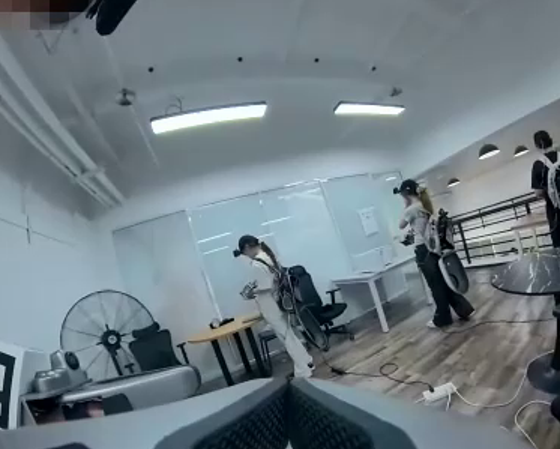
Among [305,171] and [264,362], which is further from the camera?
[305,171]

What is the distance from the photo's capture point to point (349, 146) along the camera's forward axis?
15.865 feet

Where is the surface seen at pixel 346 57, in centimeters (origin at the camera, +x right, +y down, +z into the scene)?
(106.3, -283.4, 335.2)

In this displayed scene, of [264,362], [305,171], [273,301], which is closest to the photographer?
[273,301]

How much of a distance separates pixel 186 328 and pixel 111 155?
296.6cm

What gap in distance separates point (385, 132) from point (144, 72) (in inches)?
195.25

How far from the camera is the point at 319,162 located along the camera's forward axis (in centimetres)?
451.5

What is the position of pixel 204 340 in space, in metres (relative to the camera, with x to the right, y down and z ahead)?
(-0.905, 1.341, 2.354)

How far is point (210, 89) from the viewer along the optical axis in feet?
10.38

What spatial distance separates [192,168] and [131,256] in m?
1.79

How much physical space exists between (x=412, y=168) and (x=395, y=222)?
150.8 cm

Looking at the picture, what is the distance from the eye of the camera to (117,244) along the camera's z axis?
3224 mm

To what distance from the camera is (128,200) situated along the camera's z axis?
11.272 ft

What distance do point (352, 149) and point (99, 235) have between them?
515.5cm

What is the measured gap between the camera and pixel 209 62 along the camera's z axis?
2.83 metres

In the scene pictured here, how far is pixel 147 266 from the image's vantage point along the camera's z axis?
3.25 m

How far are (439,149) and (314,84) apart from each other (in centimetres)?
291.6

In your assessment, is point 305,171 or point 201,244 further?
point 305,171

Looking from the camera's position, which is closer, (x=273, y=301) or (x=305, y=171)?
(x=273, y=301)

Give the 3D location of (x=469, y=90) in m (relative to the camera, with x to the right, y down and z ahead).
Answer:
(3.402, -2.623, 3.174)

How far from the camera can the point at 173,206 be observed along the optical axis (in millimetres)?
3597

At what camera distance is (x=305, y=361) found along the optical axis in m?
2.29

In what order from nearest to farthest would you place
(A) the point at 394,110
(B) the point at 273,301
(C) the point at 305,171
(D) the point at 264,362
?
(B) the point at 273,301 < (D) the point at 264,362 < (A) the point at 394,110 < (C) the point at 305,171
